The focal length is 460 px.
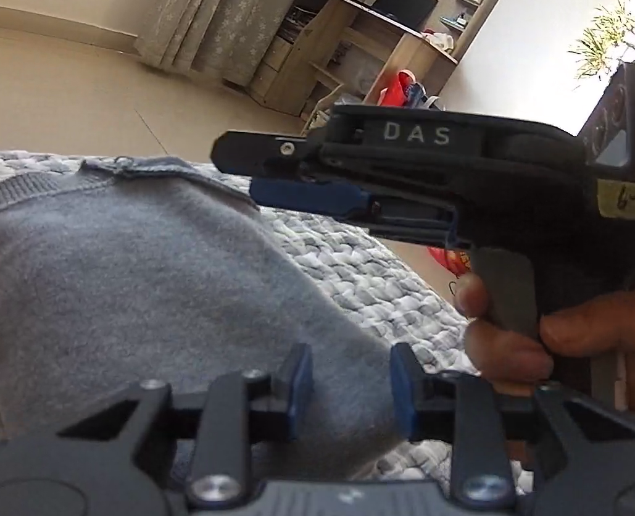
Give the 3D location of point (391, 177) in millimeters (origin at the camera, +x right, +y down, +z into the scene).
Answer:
(23, -25, 143)

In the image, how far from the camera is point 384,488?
0.065 metres

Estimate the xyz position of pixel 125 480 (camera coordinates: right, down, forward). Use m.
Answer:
(-0.032, 0.036, 0.064)

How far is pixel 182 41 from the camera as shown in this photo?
190.1cm

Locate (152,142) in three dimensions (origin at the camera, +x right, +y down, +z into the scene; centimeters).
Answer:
(-52.2, -35.5, 135.2)

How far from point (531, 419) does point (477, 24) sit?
2.136 m

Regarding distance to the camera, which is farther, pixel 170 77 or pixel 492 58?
pixel 170 77

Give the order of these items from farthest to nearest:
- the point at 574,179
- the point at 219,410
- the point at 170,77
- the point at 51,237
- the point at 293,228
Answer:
the point at 170,77, the point at 293,228, the point at 51,237, the point at 574,179, the point at 219,410

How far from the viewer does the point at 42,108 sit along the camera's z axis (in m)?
1.149

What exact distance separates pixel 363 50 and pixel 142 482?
2.418 meters

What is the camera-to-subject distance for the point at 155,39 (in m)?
1.826

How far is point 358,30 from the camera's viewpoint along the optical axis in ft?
7.343

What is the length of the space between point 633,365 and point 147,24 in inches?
89.17

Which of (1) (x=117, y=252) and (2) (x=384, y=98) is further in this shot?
(2) (x=384, y=98)

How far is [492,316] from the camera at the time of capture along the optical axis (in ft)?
0.523

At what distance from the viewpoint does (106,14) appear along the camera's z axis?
1.777 m

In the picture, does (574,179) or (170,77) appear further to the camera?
(170,77)

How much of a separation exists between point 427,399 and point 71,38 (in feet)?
7.311

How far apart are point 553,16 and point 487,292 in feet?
6.363

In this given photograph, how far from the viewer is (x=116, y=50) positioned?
1893mm

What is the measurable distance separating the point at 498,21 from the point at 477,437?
2.114 m

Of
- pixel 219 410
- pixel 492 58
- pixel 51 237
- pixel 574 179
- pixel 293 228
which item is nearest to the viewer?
pixel 219 410

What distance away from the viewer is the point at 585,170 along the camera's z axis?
4.86 inches
